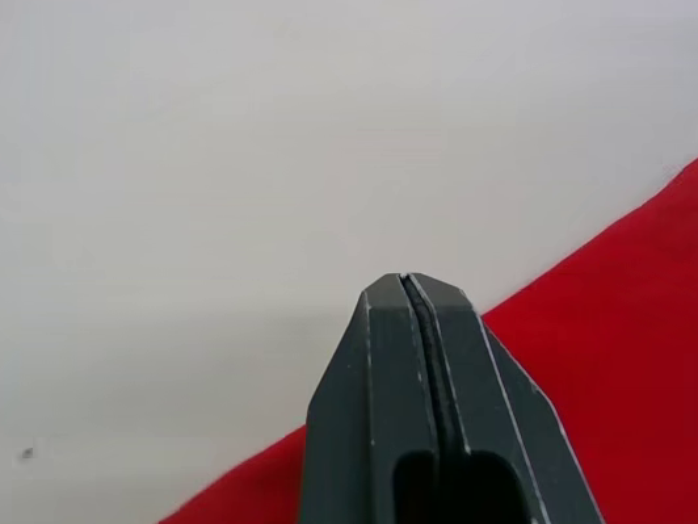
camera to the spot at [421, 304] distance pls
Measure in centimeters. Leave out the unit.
7.7

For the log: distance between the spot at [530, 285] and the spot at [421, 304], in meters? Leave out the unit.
0.078

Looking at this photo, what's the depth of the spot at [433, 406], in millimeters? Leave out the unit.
62

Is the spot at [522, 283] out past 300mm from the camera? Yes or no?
No.

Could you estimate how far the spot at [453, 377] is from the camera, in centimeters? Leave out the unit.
6.4

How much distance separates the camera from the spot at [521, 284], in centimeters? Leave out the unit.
14.5

